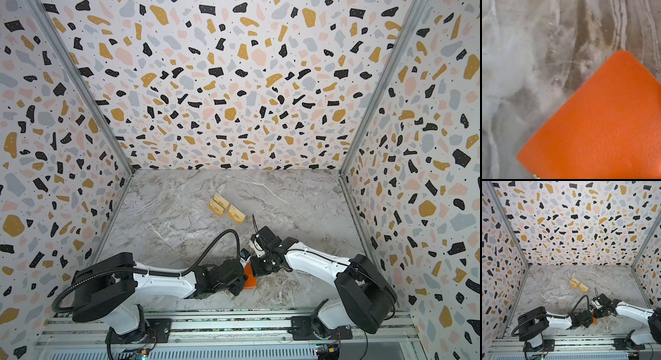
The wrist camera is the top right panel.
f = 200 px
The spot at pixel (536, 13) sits 14 centimetres from the camera.
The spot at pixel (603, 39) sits 13 centimetres from the camera.
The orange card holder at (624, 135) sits 10 centimetres from the camera.
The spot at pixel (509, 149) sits 13 centimetres from the camera.
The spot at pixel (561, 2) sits 14 centimetres from the camera.
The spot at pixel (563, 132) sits 11 centimetres from the camera.
